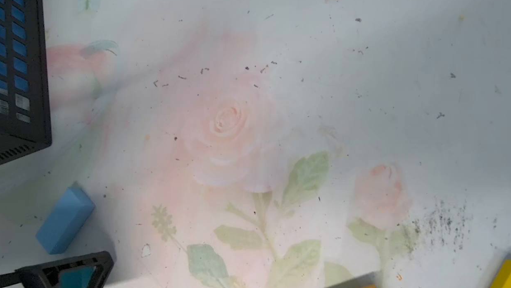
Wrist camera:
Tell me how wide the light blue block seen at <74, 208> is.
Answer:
It measures about 1.3 inches.
